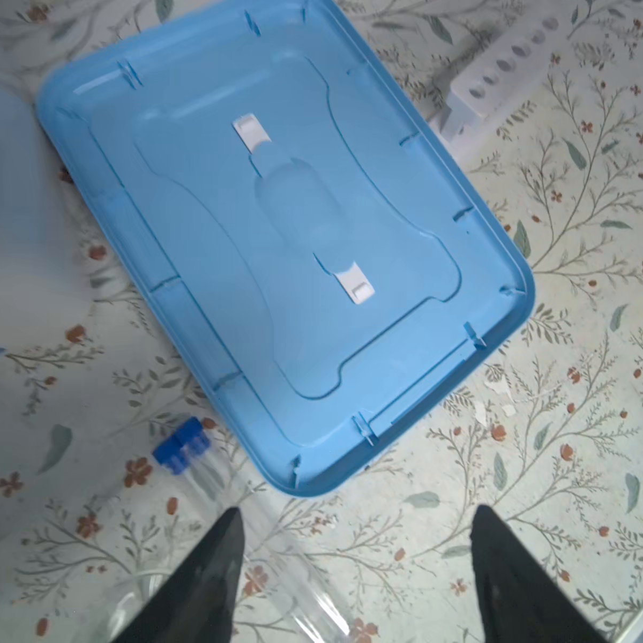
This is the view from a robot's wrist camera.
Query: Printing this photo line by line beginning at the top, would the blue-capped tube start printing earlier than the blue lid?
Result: no
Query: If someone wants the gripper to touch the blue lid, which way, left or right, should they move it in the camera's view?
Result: left
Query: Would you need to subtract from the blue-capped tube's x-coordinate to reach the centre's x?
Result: no
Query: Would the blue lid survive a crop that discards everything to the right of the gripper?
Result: yes
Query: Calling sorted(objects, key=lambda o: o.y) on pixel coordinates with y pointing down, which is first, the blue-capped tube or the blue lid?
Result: the blue lid
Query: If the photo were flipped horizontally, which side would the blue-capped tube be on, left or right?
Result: right
